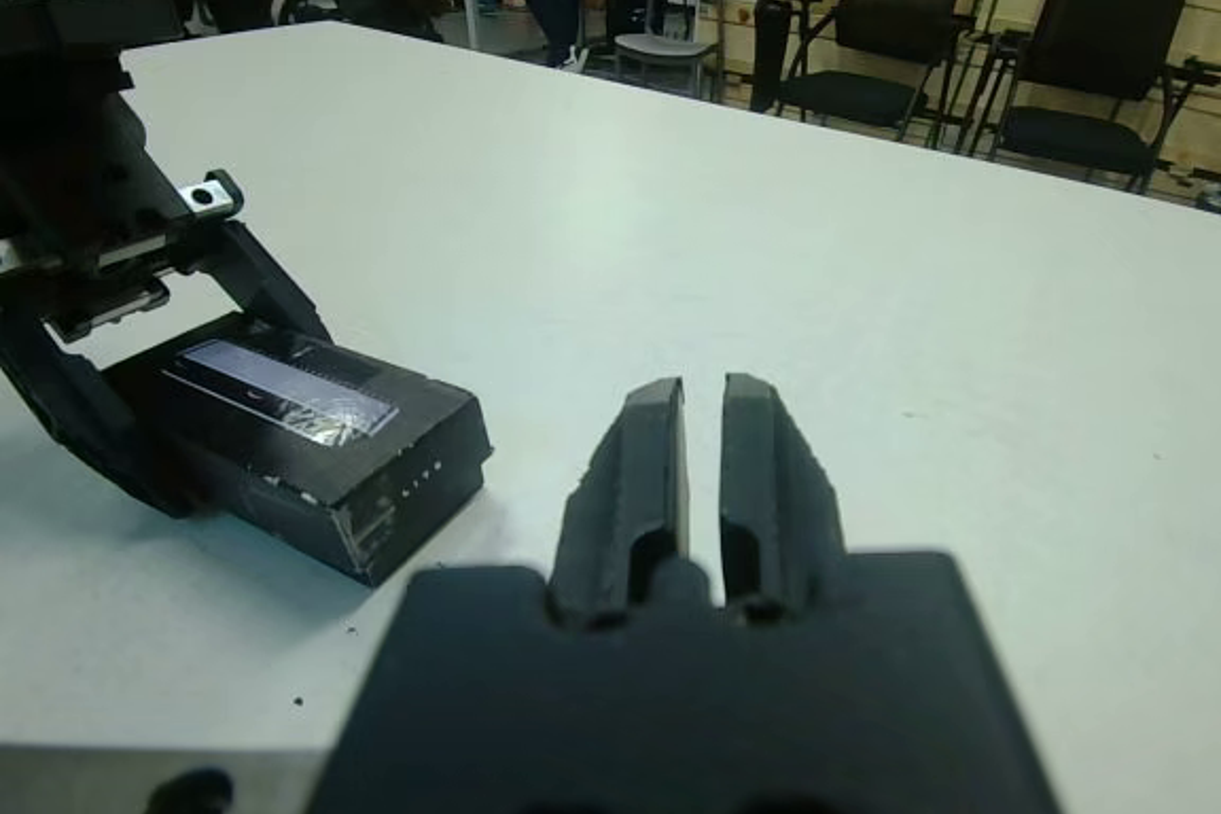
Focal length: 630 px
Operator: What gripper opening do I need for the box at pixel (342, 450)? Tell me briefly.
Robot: I'd put it at 5.9 centimeters.
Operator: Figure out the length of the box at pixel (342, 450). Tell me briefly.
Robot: It comes to about 11.6 centimeters.
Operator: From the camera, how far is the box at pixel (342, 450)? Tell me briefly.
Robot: Roughly 17.2 centimeters.
